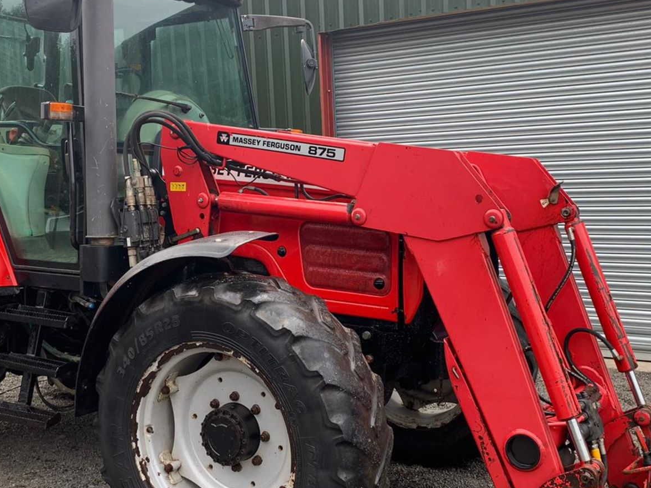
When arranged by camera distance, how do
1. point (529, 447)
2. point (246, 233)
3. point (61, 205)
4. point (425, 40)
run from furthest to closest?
point (425, 40)
point (61, 205)
point (246, 233)
point (529, 447)

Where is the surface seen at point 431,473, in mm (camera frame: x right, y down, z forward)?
(536, 1162, 3689)

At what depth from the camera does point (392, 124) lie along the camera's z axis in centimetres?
720

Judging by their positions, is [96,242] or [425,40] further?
[425,40]

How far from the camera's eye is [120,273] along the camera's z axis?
3.10 meters

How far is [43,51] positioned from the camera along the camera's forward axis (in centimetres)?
334

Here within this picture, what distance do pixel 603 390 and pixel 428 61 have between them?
4570 millimetres

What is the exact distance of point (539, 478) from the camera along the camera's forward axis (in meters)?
2.34

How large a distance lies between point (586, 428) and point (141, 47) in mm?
2557

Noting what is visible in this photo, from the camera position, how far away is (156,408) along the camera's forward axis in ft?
9.11

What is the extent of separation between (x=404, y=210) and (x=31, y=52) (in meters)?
1.99

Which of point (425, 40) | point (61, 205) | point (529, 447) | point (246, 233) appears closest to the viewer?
point (529, 447)

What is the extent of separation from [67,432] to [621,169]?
4.88 m

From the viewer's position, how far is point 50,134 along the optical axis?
11.0 feet

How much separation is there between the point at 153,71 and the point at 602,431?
8.39 feet

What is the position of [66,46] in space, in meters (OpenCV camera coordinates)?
(-1.17, -0.89, 3.25)

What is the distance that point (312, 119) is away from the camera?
24.3ft

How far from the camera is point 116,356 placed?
2729mm

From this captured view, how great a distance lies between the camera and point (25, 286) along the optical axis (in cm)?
351

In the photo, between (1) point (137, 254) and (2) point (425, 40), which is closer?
(1) point (137, 254)

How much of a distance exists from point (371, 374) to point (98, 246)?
1322 millimetres

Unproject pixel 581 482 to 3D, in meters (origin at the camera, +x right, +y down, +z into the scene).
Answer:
(0.79, 0.73, 2.26)
